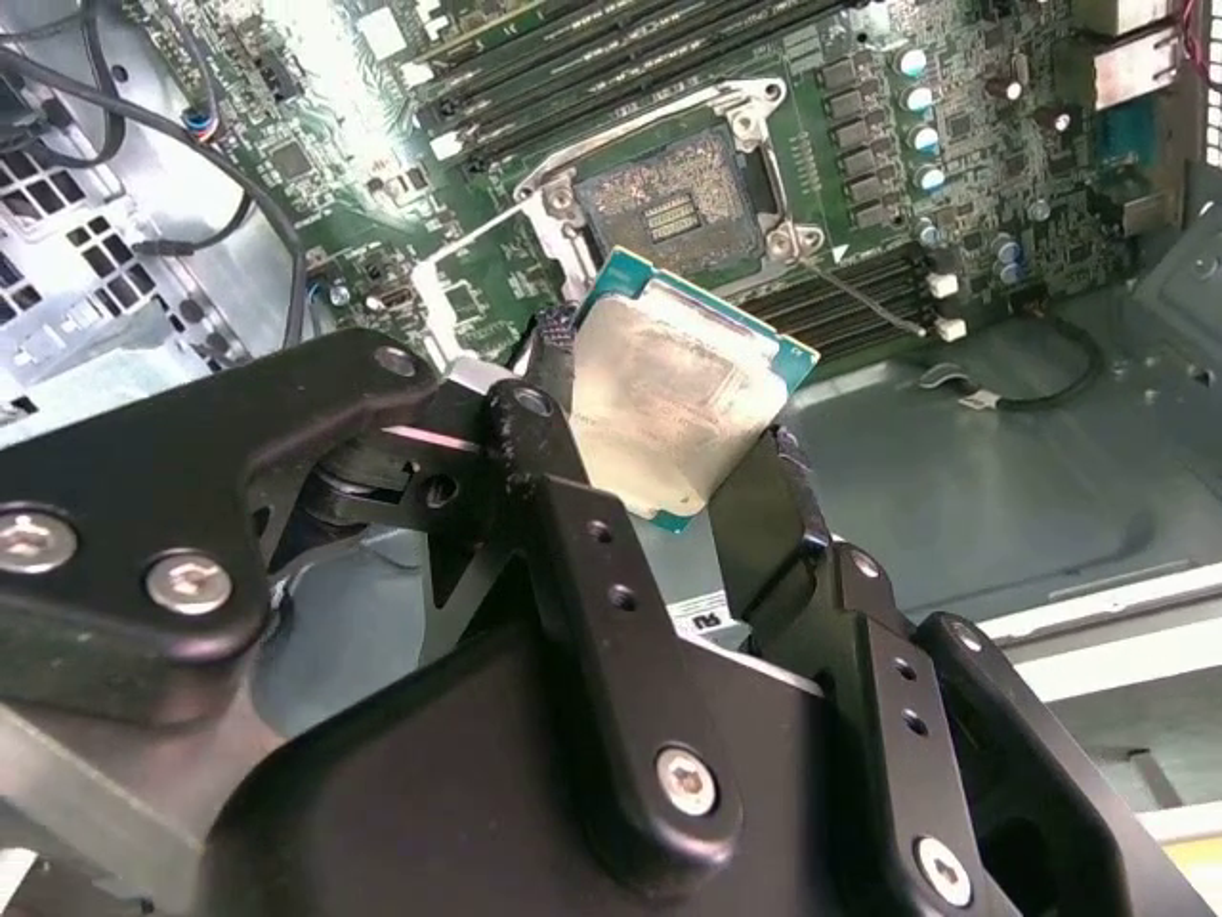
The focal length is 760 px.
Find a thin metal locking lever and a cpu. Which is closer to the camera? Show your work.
Thin metal locking lever: pixel (883, 312), depth: about 30.1 cm
Cpu: pixel (678, 407), depth: about 14.6 cm
Depths: 14.6 < 30.1
Closer: cpu
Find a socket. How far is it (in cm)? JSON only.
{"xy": [669, 199], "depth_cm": 27.8}
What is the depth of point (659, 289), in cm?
13.5
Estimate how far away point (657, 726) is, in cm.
6.5
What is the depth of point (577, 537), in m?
0.084
